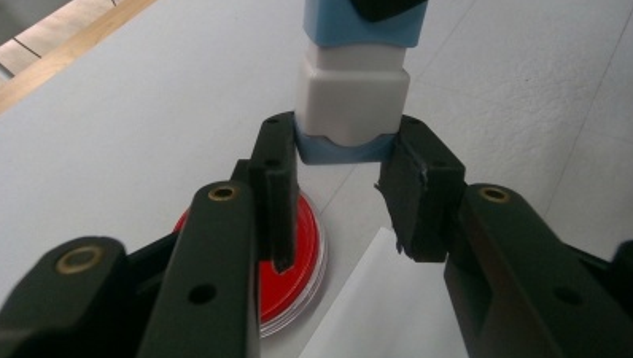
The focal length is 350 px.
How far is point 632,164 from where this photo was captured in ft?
0.54

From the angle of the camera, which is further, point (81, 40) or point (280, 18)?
point (81, 40)

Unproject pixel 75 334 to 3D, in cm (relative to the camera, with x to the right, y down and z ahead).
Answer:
(-3.2, 2.1, 4.6)

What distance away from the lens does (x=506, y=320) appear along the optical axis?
0.193ft

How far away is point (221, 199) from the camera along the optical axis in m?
0.08

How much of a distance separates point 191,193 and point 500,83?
0.20 meters

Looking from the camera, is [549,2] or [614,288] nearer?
[614,288]

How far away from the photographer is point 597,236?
0.15 m

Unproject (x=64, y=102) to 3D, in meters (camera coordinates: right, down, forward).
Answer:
(-0.211, -0.064, 0.286)

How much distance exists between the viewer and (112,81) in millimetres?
289

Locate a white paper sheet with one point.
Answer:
(377, 301)

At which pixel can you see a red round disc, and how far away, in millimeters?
(306, 239), 160 millimeters

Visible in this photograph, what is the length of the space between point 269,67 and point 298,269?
165mm

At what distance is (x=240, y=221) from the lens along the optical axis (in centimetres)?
7.0

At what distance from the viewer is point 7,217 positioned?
0.736 ft

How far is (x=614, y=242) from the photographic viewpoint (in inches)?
5.75

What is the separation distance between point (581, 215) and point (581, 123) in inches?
2.25

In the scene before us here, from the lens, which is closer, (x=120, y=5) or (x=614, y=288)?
(x=614, y=288)

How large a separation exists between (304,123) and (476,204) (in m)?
0.05
